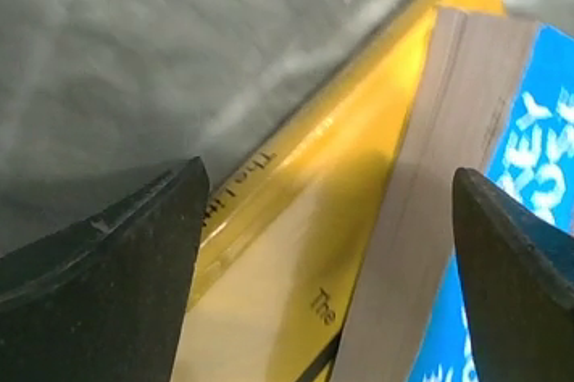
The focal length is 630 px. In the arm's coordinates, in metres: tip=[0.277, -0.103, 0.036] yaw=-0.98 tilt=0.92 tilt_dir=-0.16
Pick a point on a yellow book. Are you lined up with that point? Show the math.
Yellow book: pixel (287, 224)
Going straight down, the gripper lands at: (294, 164)
Error right in the image ~ -0.003 m
Error up in the image ~ -0.016 m
Image right, in the arm's axes = (cos(yaw), sin(yaw)) = (cos(-0.98), sin(-0.98)) = (0.557, -0.830)
Image up, in the arm's axes = (-sin(yaw), cos(yaw)) = (0.830, 0.557)
Move = error right * image right + error up * image up = -0.003 * (0.557, -0.830) + (-0.016) * (0.830, 0.557) = (-0.015, -0.006) m
New position = tip + move = (0.277, -0.103) + (-0.015, -0.006) = (0.262, -0.109) m
Length of the move = sqrt((-0.015)**2 + (-0.006)**2) = 0.016 m
Lined up (within 0.02 m)? 0.016 < 0.02, so yes
